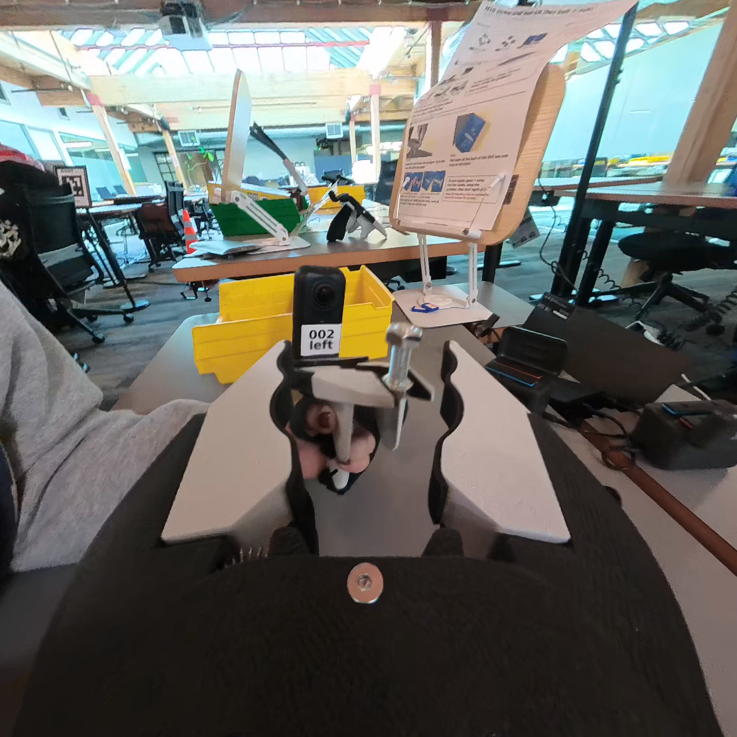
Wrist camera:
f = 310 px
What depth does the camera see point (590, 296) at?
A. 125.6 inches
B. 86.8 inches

B.

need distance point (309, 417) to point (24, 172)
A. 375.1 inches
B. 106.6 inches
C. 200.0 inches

B.

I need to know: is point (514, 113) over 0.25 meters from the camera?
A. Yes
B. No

A.

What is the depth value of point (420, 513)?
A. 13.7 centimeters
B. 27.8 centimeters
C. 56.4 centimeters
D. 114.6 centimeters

B.

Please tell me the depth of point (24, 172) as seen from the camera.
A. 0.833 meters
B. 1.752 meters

B.

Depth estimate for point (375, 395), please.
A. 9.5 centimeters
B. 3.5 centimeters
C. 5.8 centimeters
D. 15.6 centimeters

D.

